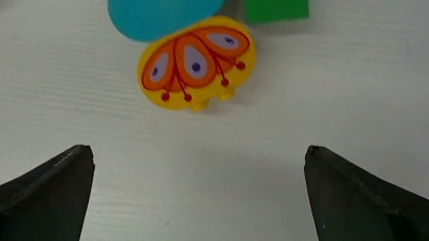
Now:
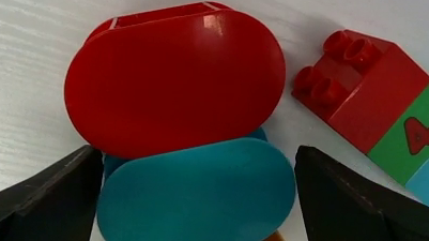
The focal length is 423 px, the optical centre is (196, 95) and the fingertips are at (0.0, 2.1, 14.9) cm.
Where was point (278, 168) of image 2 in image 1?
out of view
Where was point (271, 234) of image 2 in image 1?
[218, 8]
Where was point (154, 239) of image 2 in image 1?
[144, 22]
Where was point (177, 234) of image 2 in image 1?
[156, 16]
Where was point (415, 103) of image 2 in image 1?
out of view
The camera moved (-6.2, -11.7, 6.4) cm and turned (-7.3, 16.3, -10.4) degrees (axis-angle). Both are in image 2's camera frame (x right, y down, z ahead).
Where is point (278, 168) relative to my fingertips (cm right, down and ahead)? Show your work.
In image 1: out of view, so can't triangulate
Depth ≈ 12.9 cm
Right of the camera = (x - centre x) · depth / focal length = (278 - 196) · 12.9 / 423 = 2.5 cm
Down from the camera = (y - centre y) · depth / focal length = (168 - 95) · 12.9 / 423 = 2.2 cm
Offset = (right, down, depth) - fingertips = (2.5, 2.2, 12.9) - (0.0, 2.1, 14.9) = (2.5, 0.1, -2.0) cm
Is that point where the fingertips would close? maybe
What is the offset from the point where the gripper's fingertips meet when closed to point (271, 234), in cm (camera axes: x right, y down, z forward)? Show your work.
In image 1: (218, 8)
Lens distortion: small
Without the rotation = (218, 8) rotated by (7.3, -16.3, 10.4) degrees = (117, -58)
Shift in y = -58 - 234 = -292 px
Pixels from centre = -58 - 95 = -153 px
Depth = (focal length · move down - pixels from centre · move ahead) / shift = (423 · (-11.7) - (-153) · 6.4) / (-292) = (-4949.1 - (-979.2)) / (-292) = -3969.9 / (-292) = 13.6 cm
Right of the camera = (x - centre x) · depth / focal length = (271 - 196) · 13.6 / 423 = 2.4 cm
Down from the camera = (y - centre y) · depth / focal length = (234 - 95) · 13.6 / 423 = 4.5 cm
Offset = (right, down, depth) - fingertips = (2.4, 4.5, 13.6) - (0.0, 2.1, 14.9) = (2.4, 2.4, -1.3) cm
Is that point where the fingertips would close? maybe
